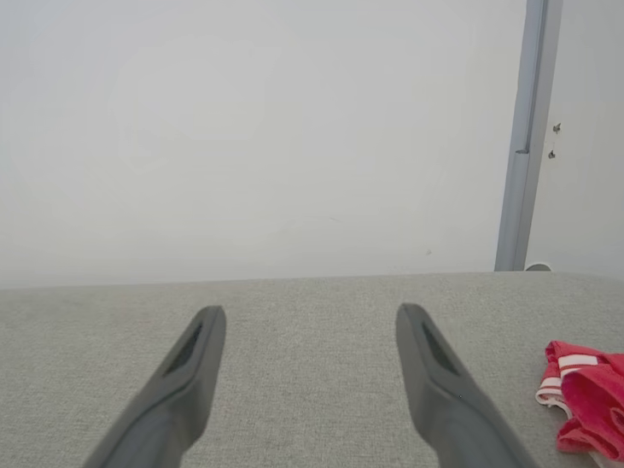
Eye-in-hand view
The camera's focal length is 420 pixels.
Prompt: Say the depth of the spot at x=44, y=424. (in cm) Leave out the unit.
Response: 30.1

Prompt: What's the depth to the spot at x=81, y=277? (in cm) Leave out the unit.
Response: 71.1

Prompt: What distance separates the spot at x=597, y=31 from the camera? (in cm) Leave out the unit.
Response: 54.5

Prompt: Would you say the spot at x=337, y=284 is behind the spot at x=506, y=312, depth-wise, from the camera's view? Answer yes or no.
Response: Yes

